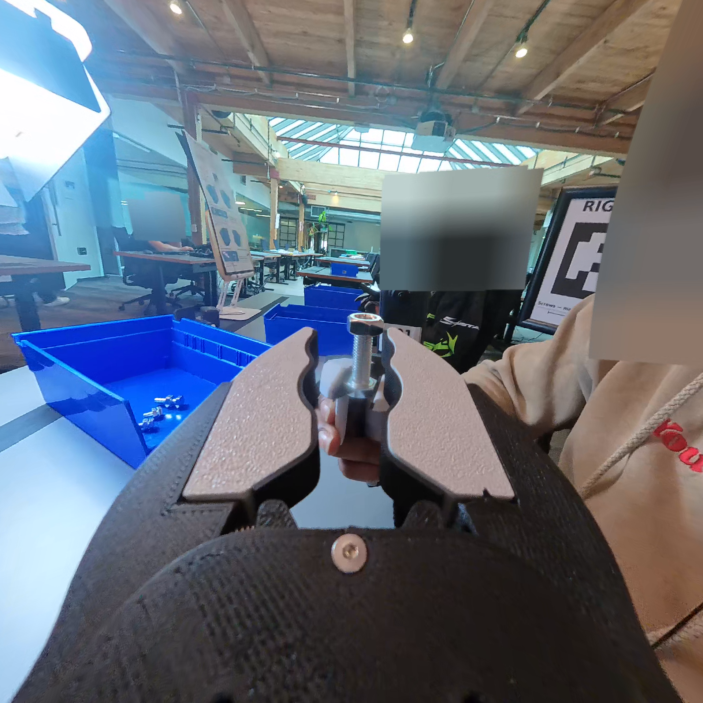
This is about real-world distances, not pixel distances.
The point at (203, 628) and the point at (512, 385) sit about 0.43 m from each other.
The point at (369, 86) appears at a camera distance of 4.23 m.
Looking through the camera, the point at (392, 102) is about 4.29 m away.
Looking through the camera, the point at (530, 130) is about 4.42 m away.
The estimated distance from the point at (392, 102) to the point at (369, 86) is 0.38 m.
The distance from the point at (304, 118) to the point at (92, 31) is 2.69 m.
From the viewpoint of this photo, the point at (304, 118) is 4.49 m away.
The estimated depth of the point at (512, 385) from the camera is 0.40 m.
